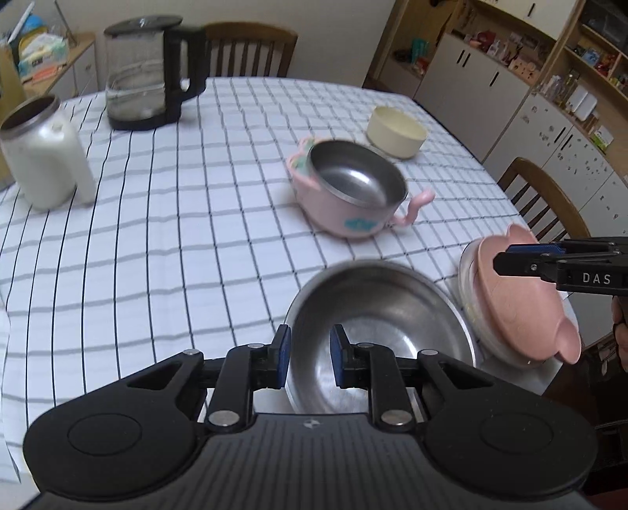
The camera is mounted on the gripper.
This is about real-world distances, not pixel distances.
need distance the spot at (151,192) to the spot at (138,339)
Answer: It's about 19.2 centimetres.
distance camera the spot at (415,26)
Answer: Roughly 222.7 centimetres from the viewpoint.
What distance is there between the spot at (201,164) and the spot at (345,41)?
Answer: My estimate is 120.9 centimetres.
